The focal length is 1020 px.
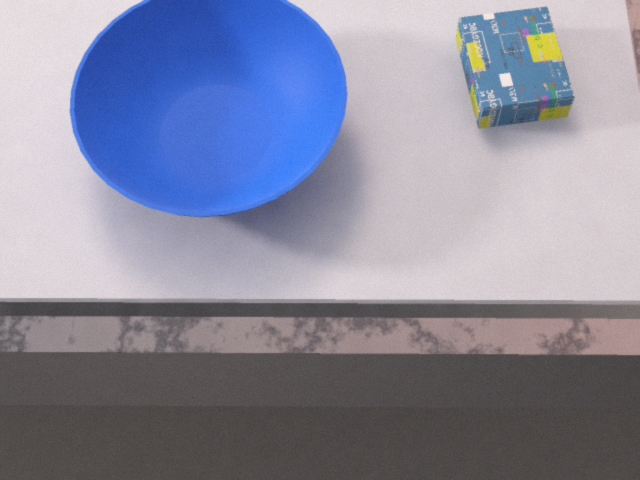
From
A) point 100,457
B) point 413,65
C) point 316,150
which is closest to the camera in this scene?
point 100,457

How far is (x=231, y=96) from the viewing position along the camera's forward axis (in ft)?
2.427

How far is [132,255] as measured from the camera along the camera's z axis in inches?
27.15

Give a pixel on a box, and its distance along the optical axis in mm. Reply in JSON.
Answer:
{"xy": [513, 67], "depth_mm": 720}

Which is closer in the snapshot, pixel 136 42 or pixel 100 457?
pixel 100 457

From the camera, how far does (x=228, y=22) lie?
73.7 cm

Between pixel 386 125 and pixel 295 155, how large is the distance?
7.4 centimetres

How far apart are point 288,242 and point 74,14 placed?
256mm

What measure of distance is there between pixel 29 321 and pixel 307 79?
0.737 m

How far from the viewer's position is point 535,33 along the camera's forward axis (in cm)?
73.3

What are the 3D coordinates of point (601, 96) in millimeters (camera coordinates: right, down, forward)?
(205, -104, 741)

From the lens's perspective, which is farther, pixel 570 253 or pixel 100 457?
pixel 570 253

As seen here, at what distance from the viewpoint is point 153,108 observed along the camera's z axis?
2.409ft

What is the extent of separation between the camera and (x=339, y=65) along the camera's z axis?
69.1 cm

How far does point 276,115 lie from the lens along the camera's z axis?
0.731 metres

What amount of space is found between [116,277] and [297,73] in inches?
7.60

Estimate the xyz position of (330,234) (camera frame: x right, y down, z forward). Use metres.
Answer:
(0.007, -0.004, 0.695)

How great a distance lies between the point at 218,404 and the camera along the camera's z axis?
0.362 metres
